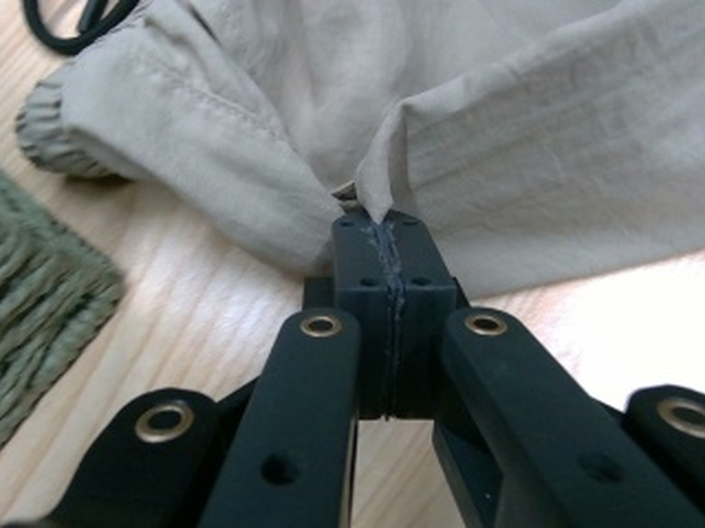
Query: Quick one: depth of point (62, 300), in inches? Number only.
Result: 4.1
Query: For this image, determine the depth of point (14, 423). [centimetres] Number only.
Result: 11.0
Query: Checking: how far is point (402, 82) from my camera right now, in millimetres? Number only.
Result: 122
